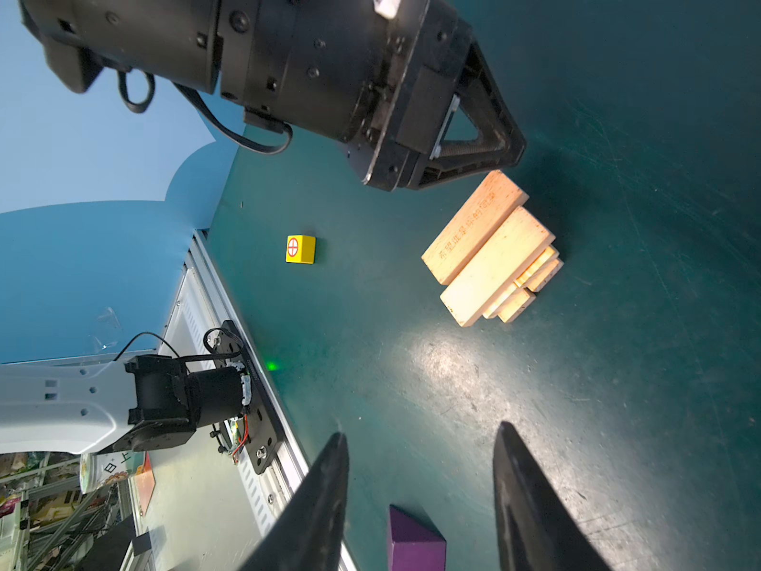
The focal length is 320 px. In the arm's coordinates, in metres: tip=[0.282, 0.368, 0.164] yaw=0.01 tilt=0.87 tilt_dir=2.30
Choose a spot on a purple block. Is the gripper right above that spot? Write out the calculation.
Purple block: pixel (414, 545)
Where the gripper would land: (541, 372)
Offset right in the picture ≈ -0.095 m
Offset up in the picture ≈ -0.124 m
Picture right, in the arm's axes = (cos(yaw), sin(yaw)) = (cos(0.01), sin(0.01)) = (1.000, 0.010)
Picture up, in the arm's axes = (-sin(yaw), cos(yaw)) = (-0.010, 1.000)
Move = offset right × picture right + offset up × picture up = -0.095 × (1.000, 0.010) + (-0.124) × (-0.010, 1.000) = (-0.094, -0.125) m
Target = tip + move = (0.282, 0.368) + (-0.094, -0.125) = (0.188, 0.243) m
Length of the move = √((-0.094)² + (-0.125)²) = 0.156 m
Lined up (within 0.02 m)? 0.156 ≥ 0.02, so no
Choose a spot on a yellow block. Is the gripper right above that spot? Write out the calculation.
Yellow block: pixel (300, 244)
Where the gripper would land: (541, 372)
Offset right in the picture ≈ -0.249 m
Offset up in the picture ≈ 0.109 m
Picture right, in the arm's axes = (cos(yaw), sin(yaw)) = (cos(0.01), sin(0.01)) = (1.000, 0.010)
Picture up, in the arm's axes = (-sin(yaw), cos(yaw)) = (-0.010, 1.000)
Move = offset right × picture right + offset up × picture up = -0.249 × (1.000, 0.010) + 0.109 × (-0.010, 1.000) = (-0.250, 0.107) m
Target = tip + move = (0.282, 0.368) + (-0.250, 0.107) = (0.032, 0.475) m
Length of the move = √((-0.250)² + 0.107²) = 0.272 m
Lined up (within 0.02 m)? 0.272 ≥ 0.02, so no
